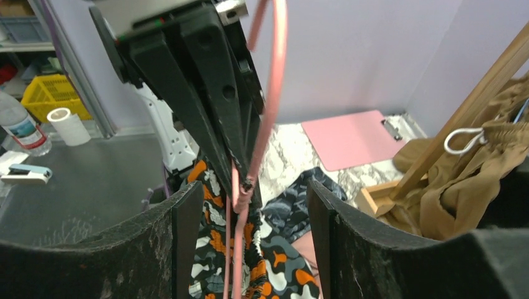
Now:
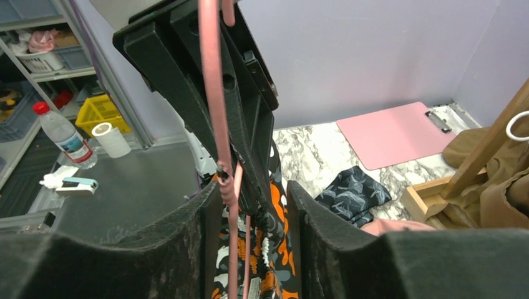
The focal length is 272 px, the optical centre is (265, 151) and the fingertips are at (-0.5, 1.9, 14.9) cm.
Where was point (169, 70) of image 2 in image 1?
[174, 79]
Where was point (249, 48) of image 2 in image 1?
[243, 57]
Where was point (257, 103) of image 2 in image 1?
[249, 109]
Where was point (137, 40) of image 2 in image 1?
[146, 48]
